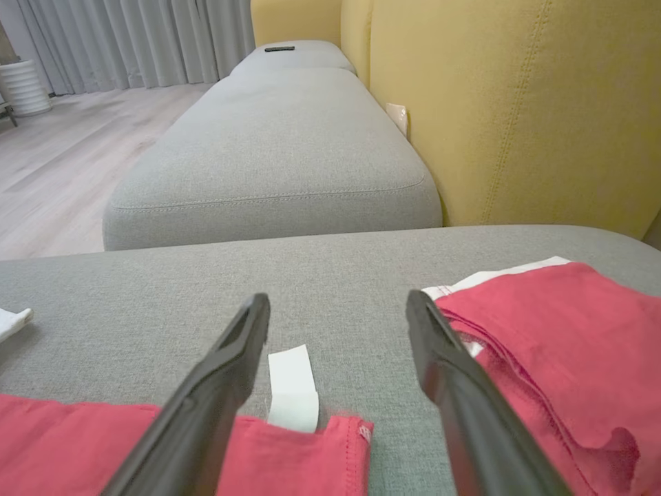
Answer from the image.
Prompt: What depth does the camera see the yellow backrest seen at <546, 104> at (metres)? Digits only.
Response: 0.410

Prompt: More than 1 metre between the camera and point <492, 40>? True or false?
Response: False.

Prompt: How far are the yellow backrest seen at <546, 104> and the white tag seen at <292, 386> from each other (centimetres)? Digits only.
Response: 43.3

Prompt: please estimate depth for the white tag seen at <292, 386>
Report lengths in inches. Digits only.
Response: 7.8

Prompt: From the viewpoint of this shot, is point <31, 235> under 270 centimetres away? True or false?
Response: True.

